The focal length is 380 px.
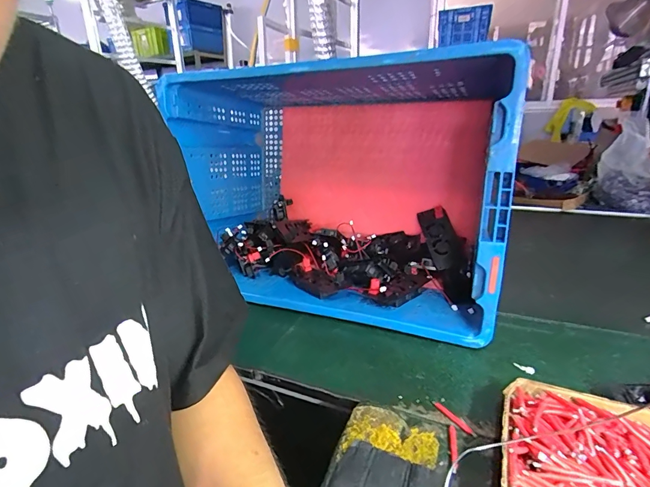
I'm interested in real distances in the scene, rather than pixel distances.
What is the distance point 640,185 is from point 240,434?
139.5 centimetres

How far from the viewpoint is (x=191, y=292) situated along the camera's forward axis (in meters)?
0.304

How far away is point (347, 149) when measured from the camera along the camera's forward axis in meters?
0.862

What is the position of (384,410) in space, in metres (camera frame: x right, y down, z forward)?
(0.067, 0.192, 0.445)

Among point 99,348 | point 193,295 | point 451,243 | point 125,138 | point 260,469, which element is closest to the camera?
point 99,348

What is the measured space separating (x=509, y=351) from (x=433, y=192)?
1.246 feet

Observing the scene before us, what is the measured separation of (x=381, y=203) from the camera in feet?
2.811

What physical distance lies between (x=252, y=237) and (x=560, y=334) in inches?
23.10

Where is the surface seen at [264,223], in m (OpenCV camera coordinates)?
(-0.140, -0.047, 0.874)

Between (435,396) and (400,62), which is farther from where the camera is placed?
(400,62)

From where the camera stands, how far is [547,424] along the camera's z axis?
375 millimetres

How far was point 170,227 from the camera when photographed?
27.5 cm

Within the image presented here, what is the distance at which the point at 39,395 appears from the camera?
17.0cm

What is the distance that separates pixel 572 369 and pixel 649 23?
2.099 meters

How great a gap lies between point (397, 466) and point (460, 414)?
110 millimetres

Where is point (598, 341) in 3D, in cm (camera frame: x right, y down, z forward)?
(38.9, 14.0, 57.2)

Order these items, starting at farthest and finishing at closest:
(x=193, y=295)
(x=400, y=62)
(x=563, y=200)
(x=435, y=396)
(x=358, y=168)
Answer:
(x=563, y=200) → (x=358, y=168) → (x=400, y=62) → (x=435, y=396) → (x=193, y=295)

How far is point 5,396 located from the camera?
158mm

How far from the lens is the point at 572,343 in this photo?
56.7cm

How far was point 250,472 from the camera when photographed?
0.876 feet

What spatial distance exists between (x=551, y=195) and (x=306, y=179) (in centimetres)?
88.9

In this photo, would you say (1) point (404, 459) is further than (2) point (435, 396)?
No

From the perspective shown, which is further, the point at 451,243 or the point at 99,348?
the point at 451,243
